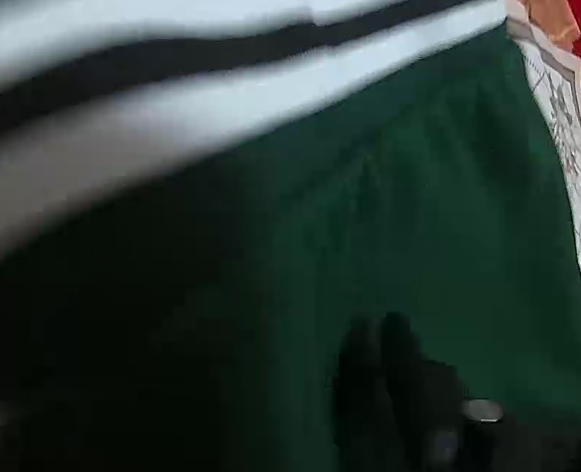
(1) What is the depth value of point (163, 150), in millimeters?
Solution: 99 millimeters
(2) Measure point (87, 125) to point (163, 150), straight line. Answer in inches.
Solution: 0.7 inches
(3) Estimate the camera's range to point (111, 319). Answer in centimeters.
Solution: 9.1 centimeters
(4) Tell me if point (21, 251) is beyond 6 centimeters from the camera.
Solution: yes
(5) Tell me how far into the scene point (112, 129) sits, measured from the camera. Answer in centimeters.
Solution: 9.2 centimeters
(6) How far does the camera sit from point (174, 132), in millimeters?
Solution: 101 millimeters
